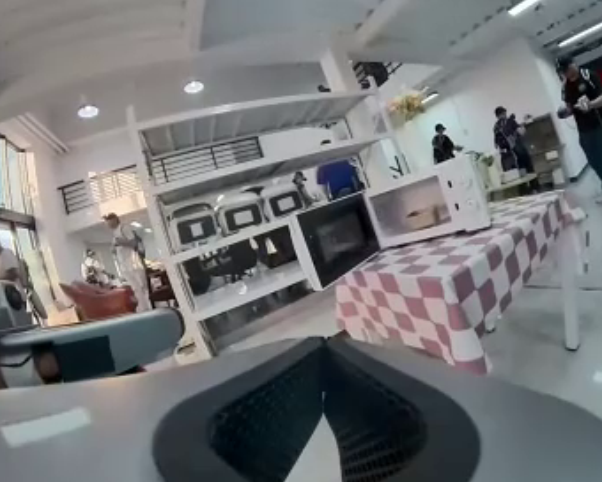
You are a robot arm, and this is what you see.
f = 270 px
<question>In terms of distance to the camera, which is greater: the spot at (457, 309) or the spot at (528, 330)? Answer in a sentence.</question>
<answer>Between the spot at (457, 309) and the spot at (528, 330), the object deeper in the scene is the spot at (528, 330).</answer>
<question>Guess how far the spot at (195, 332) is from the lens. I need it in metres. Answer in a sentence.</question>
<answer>From the viewpoint of this photo, the spot at (195, 332) is 1.54 m away.</answer>
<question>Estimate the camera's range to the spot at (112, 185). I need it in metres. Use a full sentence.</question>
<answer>The distance between the camera and the spot at (112, 185) comes out to 4.69 m.</answer>
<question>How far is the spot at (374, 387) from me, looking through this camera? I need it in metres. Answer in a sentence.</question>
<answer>The spot at (374, 387) appears at a camera distance of 0.08 m.</answer>
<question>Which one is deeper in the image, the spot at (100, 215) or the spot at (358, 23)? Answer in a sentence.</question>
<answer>Seen from the camera, of the spot at (358, 23) and the spot at (100, 215) the further one is the spot at (100, 215).</answer>
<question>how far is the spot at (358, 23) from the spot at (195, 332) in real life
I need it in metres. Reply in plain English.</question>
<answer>Straight-line distance, the spot at (195, 332) to the spot at (358, 23): 3.38 m.</answer>
